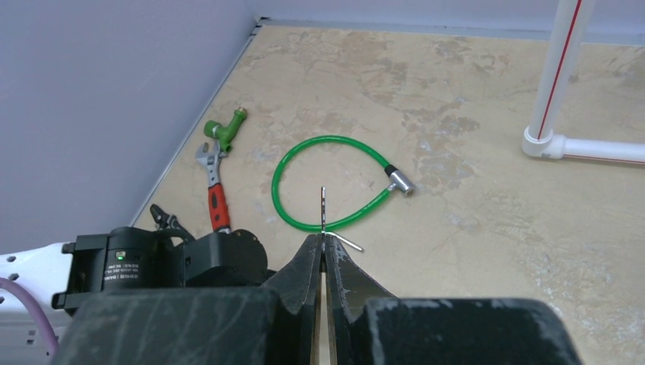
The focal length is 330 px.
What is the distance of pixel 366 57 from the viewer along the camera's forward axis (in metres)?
0.68

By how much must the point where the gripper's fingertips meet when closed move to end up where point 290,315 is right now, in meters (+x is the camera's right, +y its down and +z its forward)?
(-0.003, -0.010, -0.106)

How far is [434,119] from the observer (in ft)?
1.83

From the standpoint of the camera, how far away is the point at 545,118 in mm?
391

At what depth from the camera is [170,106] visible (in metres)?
0.79

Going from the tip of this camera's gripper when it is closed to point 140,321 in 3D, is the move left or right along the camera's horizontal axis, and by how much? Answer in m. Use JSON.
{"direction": "left", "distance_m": 0.016}

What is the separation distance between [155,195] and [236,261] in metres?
0.53

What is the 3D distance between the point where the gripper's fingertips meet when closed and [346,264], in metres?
0.04

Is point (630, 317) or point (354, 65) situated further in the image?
point (354, 65)

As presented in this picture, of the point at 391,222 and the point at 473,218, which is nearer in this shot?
the point at 473,218

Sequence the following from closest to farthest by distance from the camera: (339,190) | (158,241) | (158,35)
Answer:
1. (158,241)
2. (339,190)
3. (158,35)

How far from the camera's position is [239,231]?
0.34 metres

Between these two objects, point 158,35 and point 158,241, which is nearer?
point 158,241

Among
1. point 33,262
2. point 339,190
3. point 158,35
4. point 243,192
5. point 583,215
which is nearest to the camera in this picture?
point 33,262

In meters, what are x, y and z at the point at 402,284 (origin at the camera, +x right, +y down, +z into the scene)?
(0.105, 0.138, 0.470)

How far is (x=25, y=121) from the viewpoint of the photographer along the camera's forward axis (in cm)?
57.8

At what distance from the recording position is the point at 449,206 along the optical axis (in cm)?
48.9

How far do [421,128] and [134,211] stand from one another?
0.69 m

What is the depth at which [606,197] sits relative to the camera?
419mm

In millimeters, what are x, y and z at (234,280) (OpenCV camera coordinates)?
(-89, 89, 313)

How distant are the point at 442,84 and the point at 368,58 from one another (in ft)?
0.56

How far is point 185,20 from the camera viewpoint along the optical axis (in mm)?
762

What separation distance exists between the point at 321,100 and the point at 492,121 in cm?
32.3

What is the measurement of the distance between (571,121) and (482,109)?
0.12m

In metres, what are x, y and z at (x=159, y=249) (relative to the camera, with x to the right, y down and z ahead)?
(-0.169, 0.062, 0.328)

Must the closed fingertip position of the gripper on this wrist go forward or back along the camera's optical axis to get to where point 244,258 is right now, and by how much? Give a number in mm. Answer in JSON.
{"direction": "forward", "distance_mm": 176}

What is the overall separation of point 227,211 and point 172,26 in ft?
1.48
